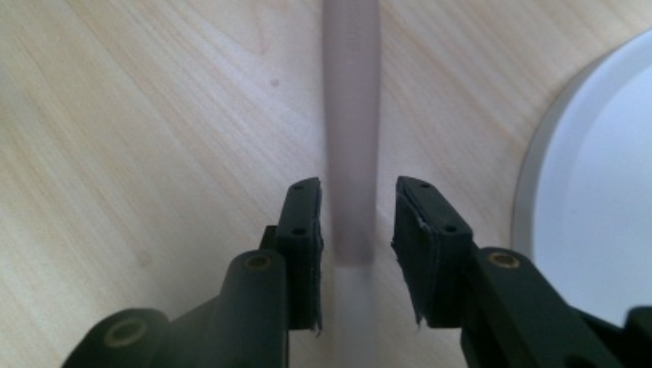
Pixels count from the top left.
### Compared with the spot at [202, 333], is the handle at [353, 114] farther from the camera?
Yes.

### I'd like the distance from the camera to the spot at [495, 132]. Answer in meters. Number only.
0.142

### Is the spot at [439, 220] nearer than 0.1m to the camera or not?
Yes.

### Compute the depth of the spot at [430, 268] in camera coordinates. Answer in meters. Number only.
0.075

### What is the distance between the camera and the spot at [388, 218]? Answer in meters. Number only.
0.136

